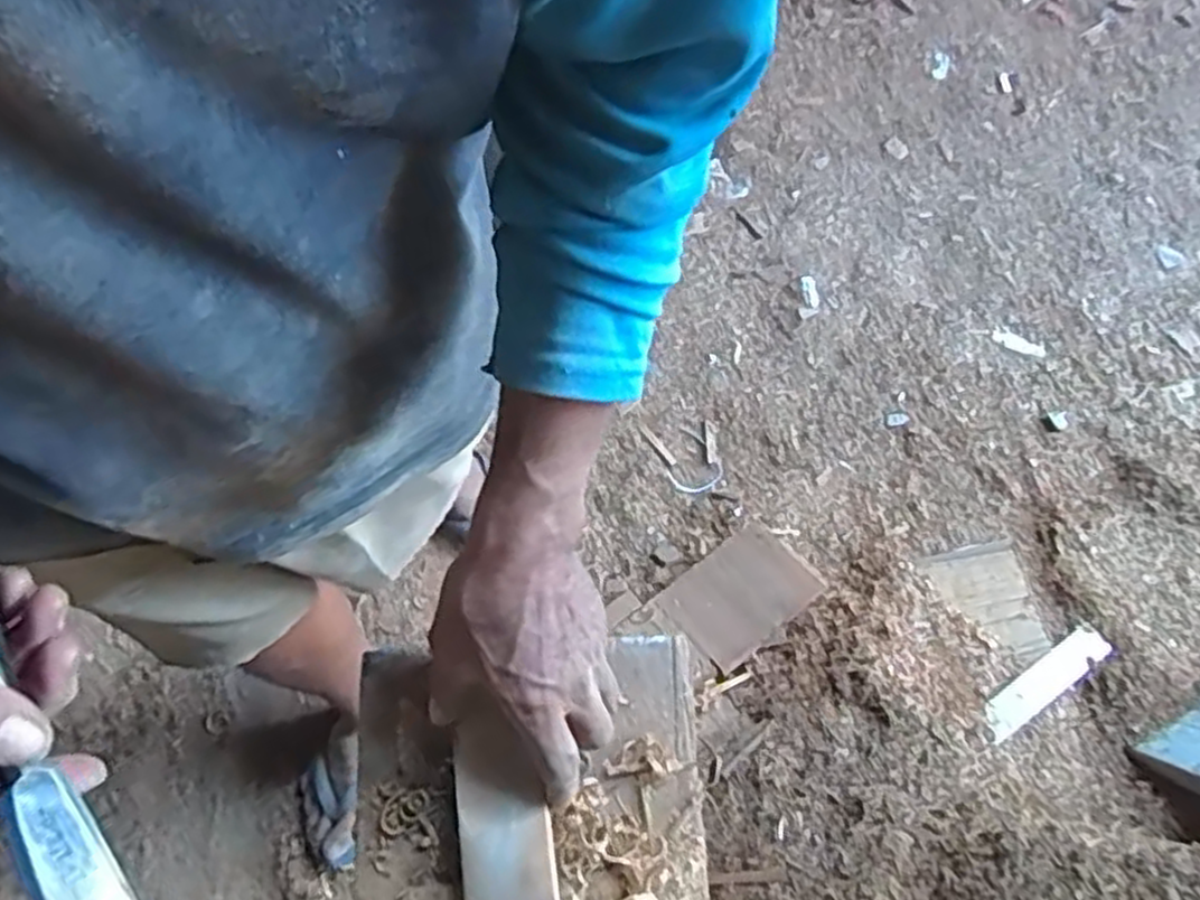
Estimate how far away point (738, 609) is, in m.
1.15
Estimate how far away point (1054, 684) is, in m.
1.11
